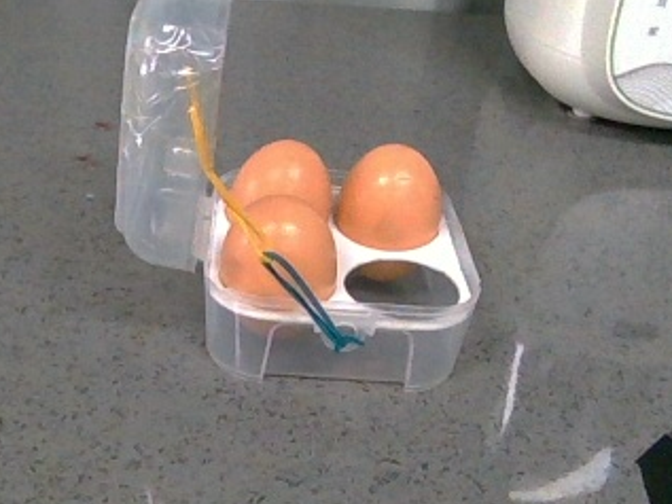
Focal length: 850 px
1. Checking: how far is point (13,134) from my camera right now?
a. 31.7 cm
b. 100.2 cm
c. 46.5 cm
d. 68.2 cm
c
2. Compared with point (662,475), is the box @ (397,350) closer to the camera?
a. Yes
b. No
b
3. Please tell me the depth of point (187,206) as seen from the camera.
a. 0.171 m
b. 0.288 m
b
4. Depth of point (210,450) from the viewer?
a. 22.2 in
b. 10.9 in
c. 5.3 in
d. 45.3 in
b
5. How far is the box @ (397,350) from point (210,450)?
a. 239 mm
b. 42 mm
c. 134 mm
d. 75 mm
d
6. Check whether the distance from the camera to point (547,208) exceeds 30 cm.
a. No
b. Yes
b
